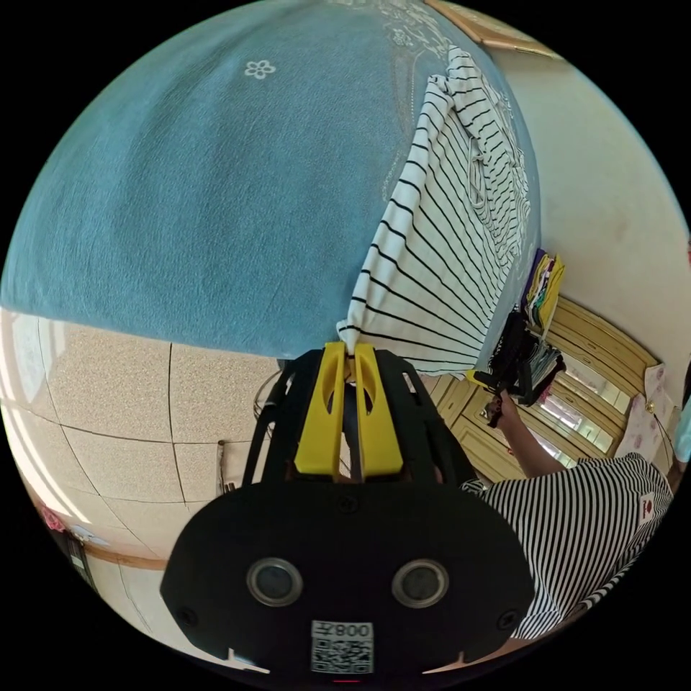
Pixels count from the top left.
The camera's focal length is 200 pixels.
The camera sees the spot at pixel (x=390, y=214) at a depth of 16.7 centimetres.
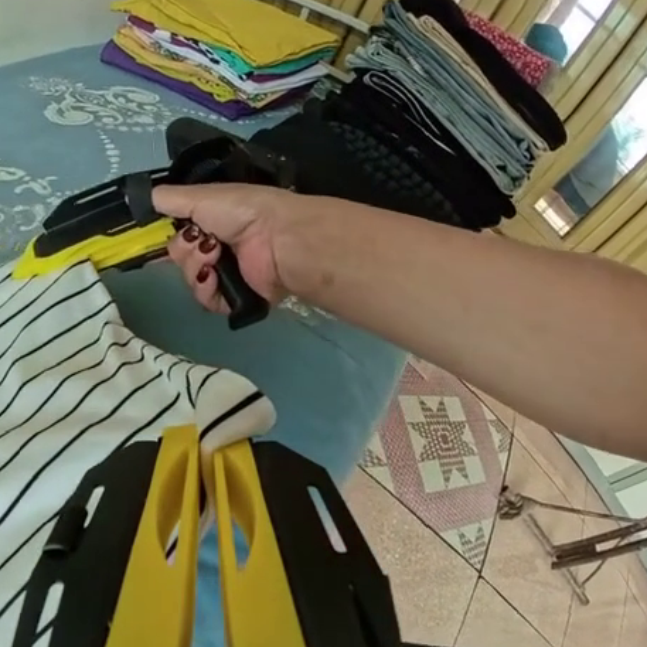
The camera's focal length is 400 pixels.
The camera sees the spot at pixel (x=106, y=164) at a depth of 54.9 centimetres.
